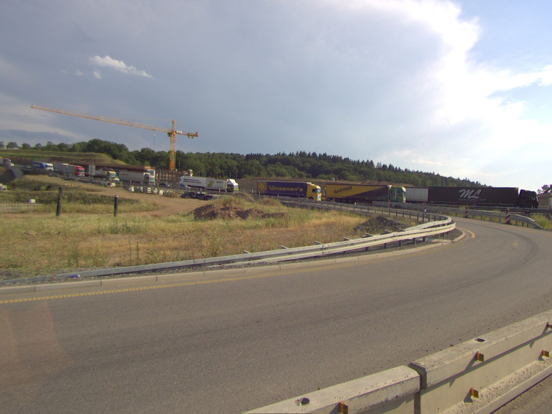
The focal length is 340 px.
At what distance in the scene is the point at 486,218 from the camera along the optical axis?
34344mm

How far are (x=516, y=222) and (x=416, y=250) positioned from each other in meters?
24.3

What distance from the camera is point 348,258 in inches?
398

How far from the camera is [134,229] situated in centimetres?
1719

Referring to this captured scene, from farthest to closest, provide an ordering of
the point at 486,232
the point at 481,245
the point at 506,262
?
the point at 486,232, the point at 481,245, the point at 506,262

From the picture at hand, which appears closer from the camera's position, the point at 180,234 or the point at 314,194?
the point at 180,234

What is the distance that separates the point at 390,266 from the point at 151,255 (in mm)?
6659

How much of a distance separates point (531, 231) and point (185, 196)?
61844mm

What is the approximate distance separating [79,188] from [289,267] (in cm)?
8168

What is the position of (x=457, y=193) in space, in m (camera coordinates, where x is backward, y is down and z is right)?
(-59.96, -2.39, 32.23)

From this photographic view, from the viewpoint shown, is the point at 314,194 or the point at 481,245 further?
the point at 314,194

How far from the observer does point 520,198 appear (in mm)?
55120

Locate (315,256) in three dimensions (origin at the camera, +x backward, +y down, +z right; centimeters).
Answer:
(-986, 137, 115)

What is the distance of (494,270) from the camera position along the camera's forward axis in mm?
8516

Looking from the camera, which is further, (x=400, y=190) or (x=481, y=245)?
(x=400, y=190)

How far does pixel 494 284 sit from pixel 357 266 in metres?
3.02

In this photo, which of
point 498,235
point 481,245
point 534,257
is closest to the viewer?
point 534,257

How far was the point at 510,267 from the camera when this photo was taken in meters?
8.93

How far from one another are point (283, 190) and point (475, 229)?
192 feet

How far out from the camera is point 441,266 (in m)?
8.94

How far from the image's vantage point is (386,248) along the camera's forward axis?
11934 mm

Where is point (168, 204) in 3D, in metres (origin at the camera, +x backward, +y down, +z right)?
(-49.99, -0.43, -15.70)

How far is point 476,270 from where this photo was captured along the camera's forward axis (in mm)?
8494
